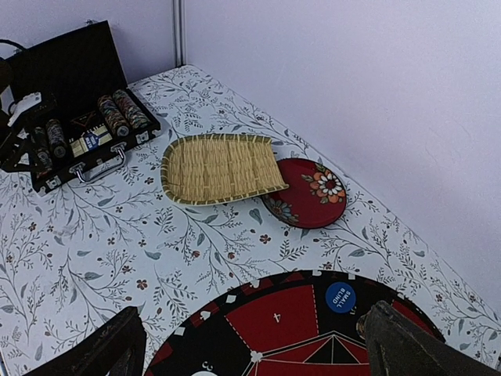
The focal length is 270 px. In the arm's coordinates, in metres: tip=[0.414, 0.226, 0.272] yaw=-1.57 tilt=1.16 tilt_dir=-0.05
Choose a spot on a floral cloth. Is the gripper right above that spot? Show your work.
Floral cloth: at (102, 247)
Spot straight below the gripper: (234, 362)
Gap right in the image ≈ -0.215 m
Gap up in the image ≈ 0.154 m
Image right, in the arm's axes = (cos(yaw), sin(yaw)) = (cos(-1.57), sin(-1.57)) = (0.001, -1.000)
Image up, in the arm's axes = (-sin(yaw), cos(yaw)) = (1.000, 0.001)
Move = gap right × image right + gap up × image up = -0.215 × (0.001, -1.000) + 0.154 × (1.000, 0.001) = (0.154, 0.215) m
New position = tip + move = (0.414, 0.226) + (0.154, 0.215) = (0.568, 0.441) m
Length of the move = √(0.154² + 0.215²) = 0.264 m
Lined up (within 0.02 m)? 0.264 ≥ 0.02, so no
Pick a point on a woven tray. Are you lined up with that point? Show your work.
Woven tray: at (207, 168)
Spot straight below the gripper: (234, 362)
Gap right in the image ≈ -0.055 m
Gap up in the image ≈ 0.325 m
Image right, in the arm's axes = (cos(yaw), sin(yaw)) = (cos(-1.57), sin(-1.57)) = (0.001, -1.000)
Image up, in the arm's axes = (-sin(yaw), cos(yaw)) = (1.000, 0.001)
Move = gap right × image right + gap up × image up = -0.055 × (0.001, -1.000) + 0.325 × (1.000, 0.001) = (0.325, 0.055) m
New position = tip + move = (0.414, 0.226) + (0.325, 0.055) = (0.739, 0.281) m
Length of the move = √(0.325² + 0.055²) = 0.330 m
Lined up (within 0.02 m)? 0.330 ≥ 0.02, so no
